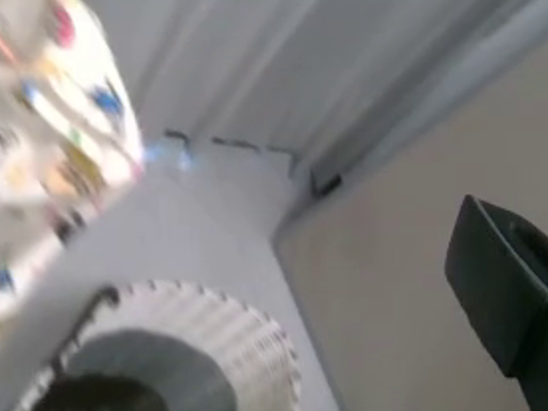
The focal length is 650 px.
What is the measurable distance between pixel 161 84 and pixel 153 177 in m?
0.249

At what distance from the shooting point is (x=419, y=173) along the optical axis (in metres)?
1.525

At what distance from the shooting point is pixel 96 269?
143.6 cm

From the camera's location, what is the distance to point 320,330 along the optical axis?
166.1 cm

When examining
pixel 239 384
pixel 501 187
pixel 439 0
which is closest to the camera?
pixel 239 384

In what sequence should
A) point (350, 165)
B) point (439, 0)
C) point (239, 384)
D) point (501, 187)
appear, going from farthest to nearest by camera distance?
point (350, 165)
point (439, 0)
point (501, 187)
point (239, 384)

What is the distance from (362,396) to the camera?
155.7 centimetres

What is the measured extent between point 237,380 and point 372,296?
579 millimetres

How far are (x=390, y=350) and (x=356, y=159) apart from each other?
0.596 m

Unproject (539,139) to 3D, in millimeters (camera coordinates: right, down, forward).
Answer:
(508, -126, 1358)

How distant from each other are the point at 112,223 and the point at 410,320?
0.728 m

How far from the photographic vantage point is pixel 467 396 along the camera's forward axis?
54.86 inches

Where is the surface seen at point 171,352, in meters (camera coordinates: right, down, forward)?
(-0.185, 0.266, 1.138)

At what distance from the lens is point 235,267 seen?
1696 mm

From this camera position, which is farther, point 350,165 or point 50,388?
point 350,165

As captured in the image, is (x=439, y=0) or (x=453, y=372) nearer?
(x=453, y=372)

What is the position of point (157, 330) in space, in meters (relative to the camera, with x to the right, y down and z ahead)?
(-0.198, 0.213, 1.072)

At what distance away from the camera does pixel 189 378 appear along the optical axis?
1172mm

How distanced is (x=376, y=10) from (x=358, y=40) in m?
0.094

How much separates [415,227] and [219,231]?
0.510 m

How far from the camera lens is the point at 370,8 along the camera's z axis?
1.660m

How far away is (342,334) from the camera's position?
1616 millimetres

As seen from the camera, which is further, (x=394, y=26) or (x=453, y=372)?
(x=394, y=26)
